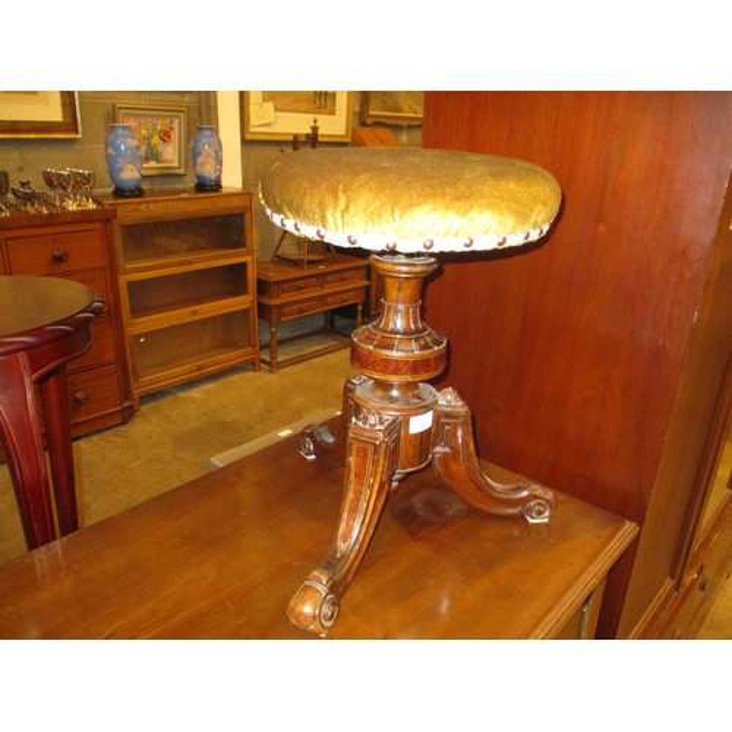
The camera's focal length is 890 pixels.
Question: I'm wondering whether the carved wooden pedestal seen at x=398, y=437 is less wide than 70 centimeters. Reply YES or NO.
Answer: YES.

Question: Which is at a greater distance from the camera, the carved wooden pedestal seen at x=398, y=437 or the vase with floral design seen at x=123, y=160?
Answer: The vase with floral design is further away.

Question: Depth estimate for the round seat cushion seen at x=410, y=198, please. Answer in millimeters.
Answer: Roughly 929 millimeters.

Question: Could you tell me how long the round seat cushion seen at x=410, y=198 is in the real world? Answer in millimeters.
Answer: Approximately 320 millimeters.

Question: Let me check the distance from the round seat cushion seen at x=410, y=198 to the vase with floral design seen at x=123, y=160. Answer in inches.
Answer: I'd say 78.3 inches.

